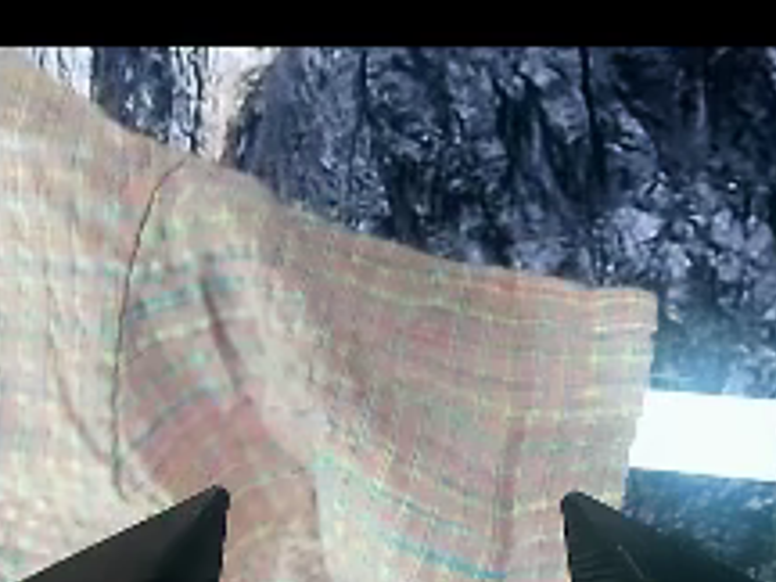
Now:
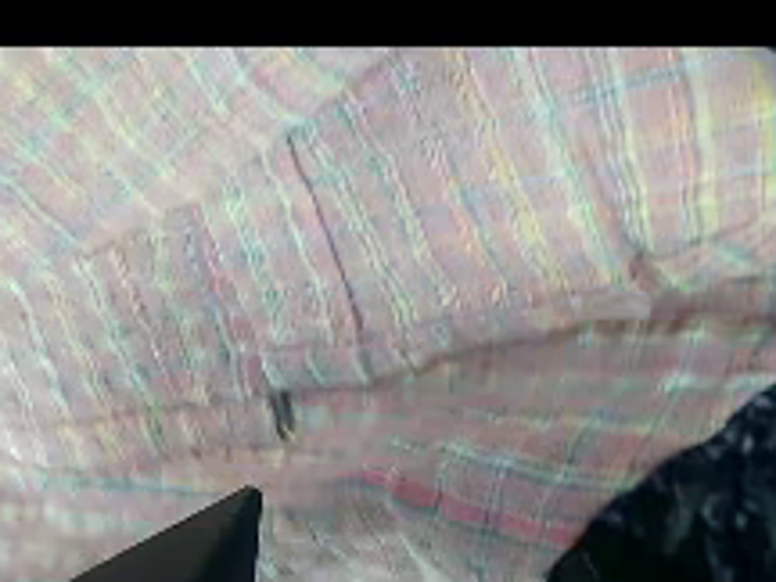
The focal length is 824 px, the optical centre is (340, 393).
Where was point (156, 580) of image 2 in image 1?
on the gripper
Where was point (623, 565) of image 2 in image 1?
on the gripper
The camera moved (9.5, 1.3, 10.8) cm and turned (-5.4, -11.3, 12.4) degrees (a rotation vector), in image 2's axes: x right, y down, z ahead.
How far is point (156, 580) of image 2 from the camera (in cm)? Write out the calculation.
Match in image 1: it moves with the camera, so can't triangulate
Depth by eye: about 11.7 cm
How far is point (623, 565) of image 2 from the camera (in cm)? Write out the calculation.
Match in image 1: it moves with the camera, so can't triangulate
Depth by eye: about 12.6 cm
